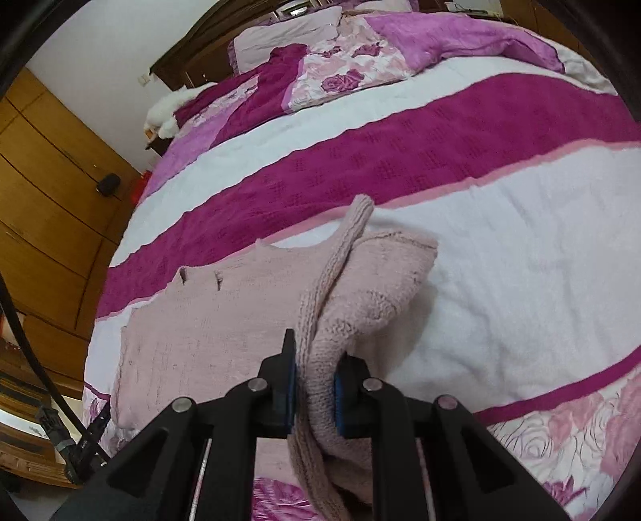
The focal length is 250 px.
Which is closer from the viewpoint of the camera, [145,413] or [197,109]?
[145,413]

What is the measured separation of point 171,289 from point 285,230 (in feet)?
0.68

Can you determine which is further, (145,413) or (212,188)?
(212,188)

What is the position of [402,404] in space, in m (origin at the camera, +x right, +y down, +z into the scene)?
(0.030, 0.042, 0.067)

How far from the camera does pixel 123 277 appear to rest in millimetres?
514

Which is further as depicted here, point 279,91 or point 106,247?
point 106,247

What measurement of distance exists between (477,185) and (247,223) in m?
0.27

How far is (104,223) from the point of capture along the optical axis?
1.47m

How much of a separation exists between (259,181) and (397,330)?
1.025ft

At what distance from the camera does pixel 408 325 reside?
0.17 meters

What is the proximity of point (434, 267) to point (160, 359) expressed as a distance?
0.34m

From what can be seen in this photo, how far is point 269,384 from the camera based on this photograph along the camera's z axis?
0.266ft

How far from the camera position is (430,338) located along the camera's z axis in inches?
6.35

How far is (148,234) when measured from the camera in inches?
21.74

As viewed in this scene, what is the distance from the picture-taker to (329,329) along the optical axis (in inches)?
4.15

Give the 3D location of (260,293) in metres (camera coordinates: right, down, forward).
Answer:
(-0.051, 0.019, 0.247)

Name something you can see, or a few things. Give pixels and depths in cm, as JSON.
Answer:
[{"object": "bedspread", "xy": [501, 249], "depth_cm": 15.7}, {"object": "sleeve", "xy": [345, 257], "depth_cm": 13.1}]

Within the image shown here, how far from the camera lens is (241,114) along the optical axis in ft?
1.79
